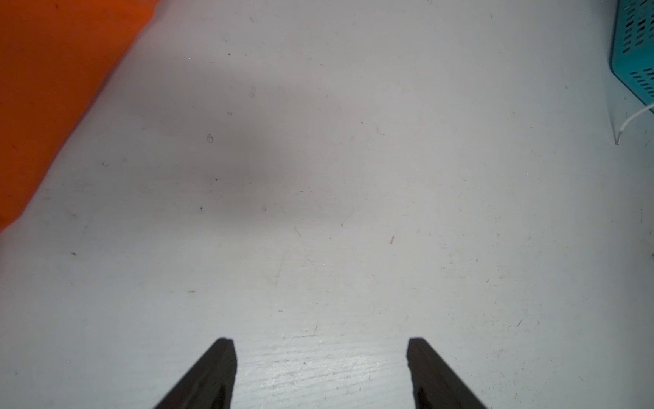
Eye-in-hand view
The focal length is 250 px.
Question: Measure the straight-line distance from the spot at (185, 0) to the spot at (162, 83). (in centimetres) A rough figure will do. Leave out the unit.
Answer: 6

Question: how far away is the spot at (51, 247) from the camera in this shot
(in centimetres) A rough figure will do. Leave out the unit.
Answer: 15

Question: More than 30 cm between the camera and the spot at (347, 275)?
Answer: Nope.

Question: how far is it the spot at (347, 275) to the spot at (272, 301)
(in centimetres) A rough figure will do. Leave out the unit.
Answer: 6

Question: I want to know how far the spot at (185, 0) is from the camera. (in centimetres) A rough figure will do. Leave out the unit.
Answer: 18

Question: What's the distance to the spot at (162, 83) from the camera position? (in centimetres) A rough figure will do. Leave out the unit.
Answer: 17

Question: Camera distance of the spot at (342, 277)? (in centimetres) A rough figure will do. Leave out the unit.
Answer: 21

